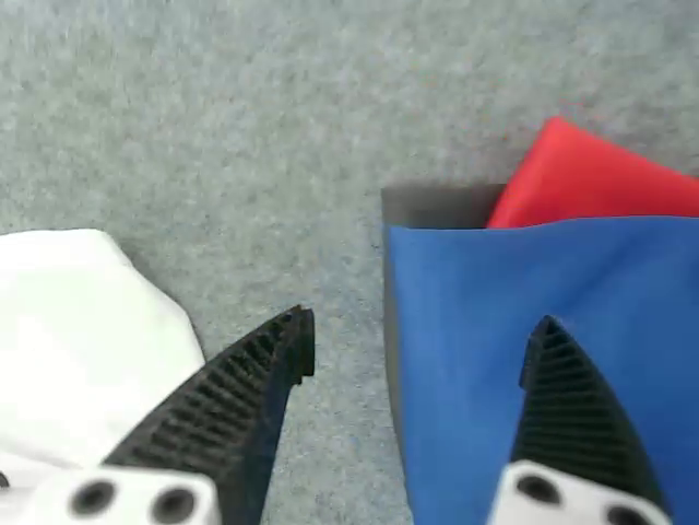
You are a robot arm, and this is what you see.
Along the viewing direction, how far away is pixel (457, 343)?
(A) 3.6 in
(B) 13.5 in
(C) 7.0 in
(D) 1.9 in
C
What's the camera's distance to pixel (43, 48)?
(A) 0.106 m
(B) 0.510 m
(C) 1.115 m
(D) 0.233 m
D
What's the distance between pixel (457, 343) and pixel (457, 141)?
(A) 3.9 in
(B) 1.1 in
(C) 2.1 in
A
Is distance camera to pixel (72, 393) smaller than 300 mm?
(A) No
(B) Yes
B
